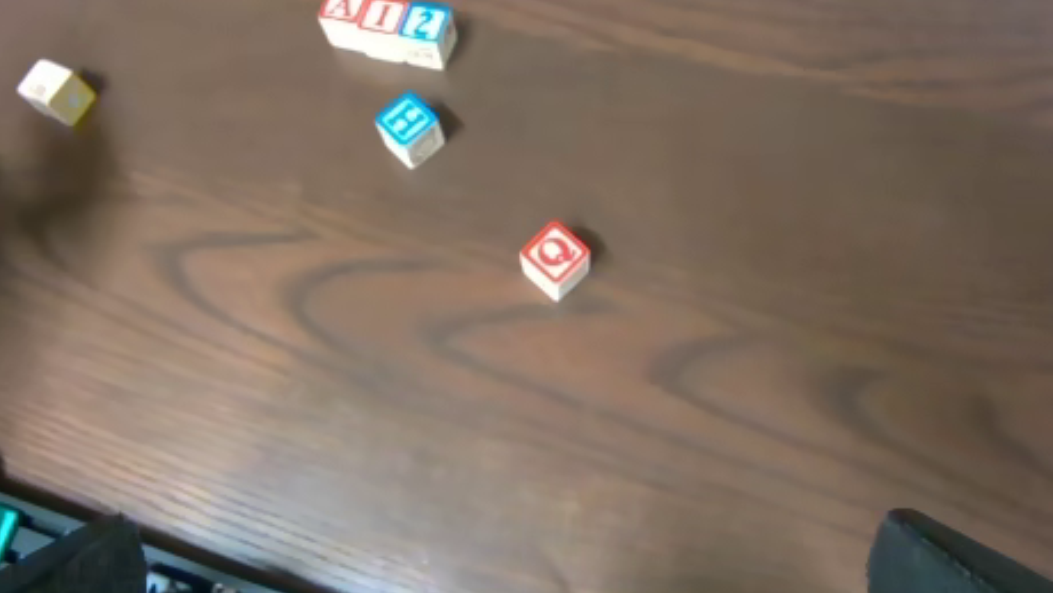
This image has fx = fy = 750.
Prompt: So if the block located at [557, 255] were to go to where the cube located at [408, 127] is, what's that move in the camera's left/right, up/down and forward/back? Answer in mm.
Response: left by 91, up by 84 and forward by 40

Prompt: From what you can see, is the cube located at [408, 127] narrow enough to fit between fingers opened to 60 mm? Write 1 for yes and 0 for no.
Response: 1

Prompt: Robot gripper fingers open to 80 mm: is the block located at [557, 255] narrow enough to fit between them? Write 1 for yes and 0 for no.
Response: 1

